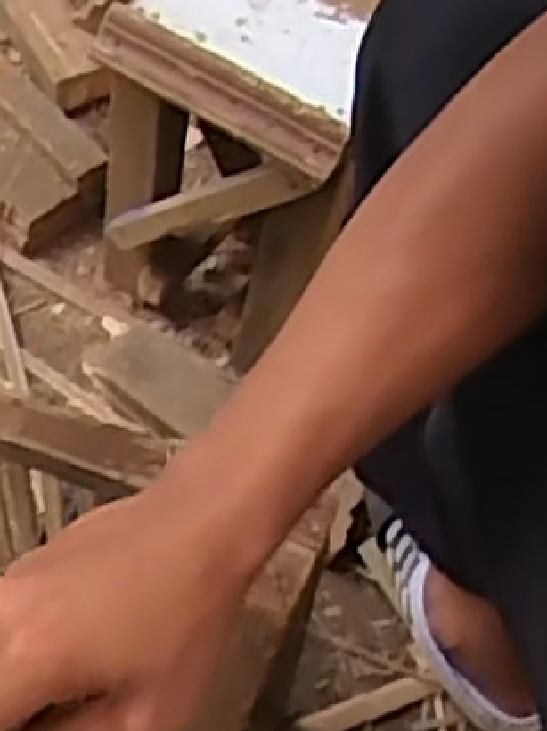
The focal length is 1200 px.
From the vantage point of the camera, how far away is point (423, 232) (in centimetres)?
44.2

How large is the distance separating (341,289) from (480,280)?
51 mm

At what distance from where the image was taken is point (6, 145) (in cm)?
102.2

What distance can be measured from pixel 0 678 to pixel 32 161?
26.67 inches

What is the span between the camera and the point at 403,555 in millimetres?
832

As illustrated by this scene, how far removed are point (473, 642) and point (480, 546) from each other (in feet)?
0.94

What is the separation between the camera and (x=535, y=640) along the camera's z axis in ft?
1.66

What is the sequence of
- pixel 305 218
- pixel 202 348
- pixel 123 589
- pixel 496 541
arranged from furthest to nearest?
pixel 202 348 → pixel 305 218 → pixel 496 541 → pixel 123 589

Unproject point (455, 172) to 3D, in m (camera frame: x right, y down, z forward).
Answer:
(0.066, -0.071, 0.441)

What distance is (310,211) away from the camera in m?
0.79

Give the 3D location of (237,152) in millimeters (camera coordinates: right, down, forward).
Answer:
(-24, -143, 801)

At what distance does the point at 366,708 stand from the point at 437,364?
0.47 m

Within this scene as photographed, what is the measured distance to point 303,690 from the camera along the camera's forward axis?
0.86 metres

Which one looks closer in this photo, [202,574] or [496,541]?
[202,574]

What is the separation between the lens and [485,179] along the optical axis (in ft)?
1.43

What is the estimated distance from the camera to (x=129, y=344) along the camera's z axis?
933 mm

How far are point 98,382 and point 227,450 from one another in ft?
1.62

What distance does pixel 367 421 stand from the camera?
450 millimetres

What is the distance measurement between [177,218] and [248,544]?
45.0 cm

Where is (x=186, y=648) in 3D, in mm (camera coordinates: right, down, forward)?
(-31, 100, 430)

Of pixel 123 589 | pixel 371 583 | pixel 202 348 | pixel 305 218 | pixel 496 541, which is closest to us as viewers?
pixel 123 589

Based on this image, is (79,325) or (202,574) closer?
(202,574)

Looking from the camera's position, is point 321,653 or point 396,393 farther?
point 321,653
